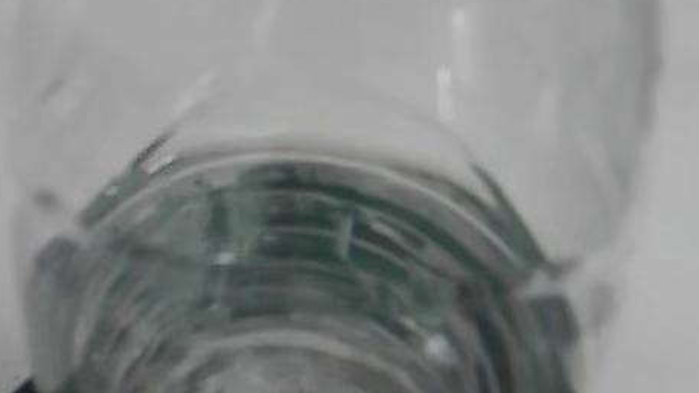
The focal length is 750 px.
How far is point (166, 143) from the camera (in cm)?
28.4
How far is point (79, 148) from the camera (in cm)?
27.6
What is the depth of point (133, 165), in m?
0.265
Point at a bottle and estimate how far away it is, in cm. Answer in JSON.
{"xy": [338, 63], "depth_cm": 35.5}
